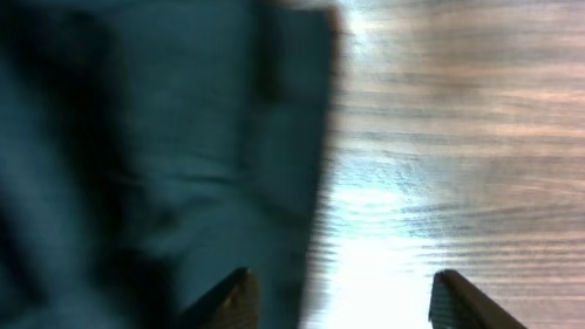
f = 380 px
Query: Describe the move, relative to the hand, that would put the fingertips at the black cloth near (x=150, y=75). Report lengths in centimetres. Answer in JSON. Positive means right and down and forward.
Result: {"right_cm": -7.8, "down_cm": -3.5, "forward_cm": 7.8}
